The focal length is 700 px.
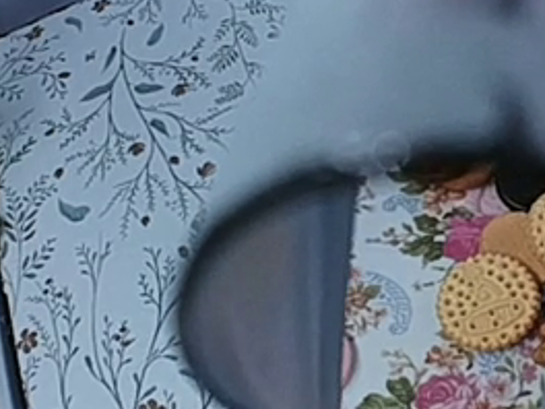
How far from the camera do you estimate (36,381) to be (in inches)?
14.45

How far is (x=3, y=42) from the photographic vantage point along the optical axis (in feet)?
1.911

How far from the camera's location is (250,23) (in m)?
0.516

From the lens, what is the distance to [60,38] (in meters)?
0.564

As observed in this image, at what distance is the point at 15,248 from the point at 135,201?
3.33 inches

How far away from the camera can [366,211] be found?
0.384m

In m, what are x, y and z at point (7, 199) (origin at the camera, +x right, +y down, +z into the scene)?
(-0.180, 0.001, 0.457)

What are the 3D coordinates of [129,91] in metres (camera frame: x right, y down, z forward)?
(-0.105, -0.078, 0.498)

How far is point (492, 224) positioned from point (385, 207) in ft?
0.201

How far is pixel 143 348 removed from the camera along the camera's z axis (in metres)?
0.366

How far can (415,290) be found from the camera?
0.346 meters

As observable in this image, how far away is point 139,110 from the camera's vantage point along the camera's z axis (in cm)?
48.2

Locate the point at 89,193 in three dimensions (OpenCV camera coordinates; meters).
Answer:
(-0.117, -0.005, 0.444)

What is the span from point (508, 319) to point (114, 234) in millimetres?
233

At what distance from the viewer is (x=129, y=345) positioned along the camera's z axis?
369 mm
